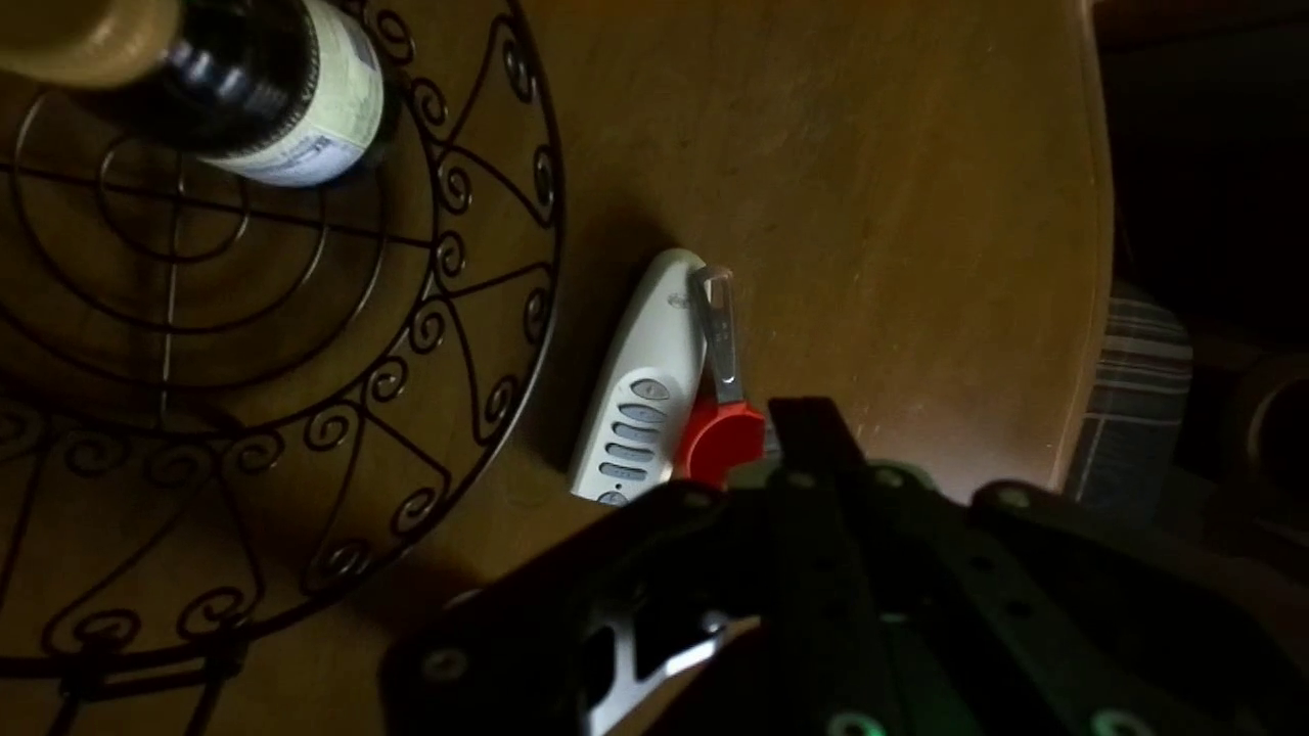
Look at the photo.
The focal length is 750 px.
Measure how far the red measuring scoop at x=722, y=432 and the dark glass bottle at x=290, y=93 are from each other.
24.8 centimetres
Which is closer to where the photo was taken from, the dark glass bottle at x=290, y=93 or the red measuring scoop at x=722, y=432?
The dark glass bottle
